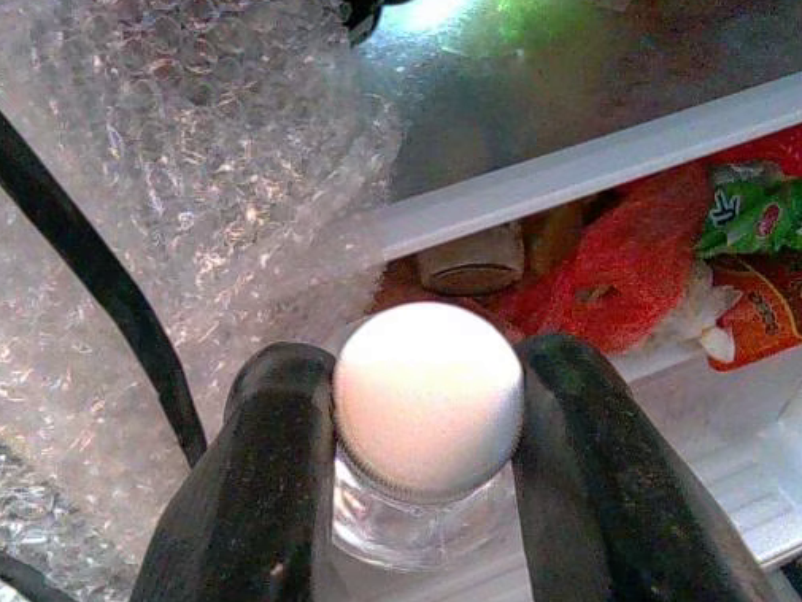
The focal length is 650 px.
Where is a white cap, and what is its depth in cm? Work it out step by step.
Position in the image: (426, 378)
Opposite edges: (427, 302), (427, 501)
Size in the image = 501 - 302 = 199 px
Real size ~ 2.8 cm
Distance = focal length * real size / size in the image = 650 * 2.8 / 199 = 9.1 cm
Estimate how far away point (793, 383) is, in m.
0.674
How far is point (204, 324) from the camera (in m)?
0.195
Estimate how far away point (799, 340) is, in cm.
49.6
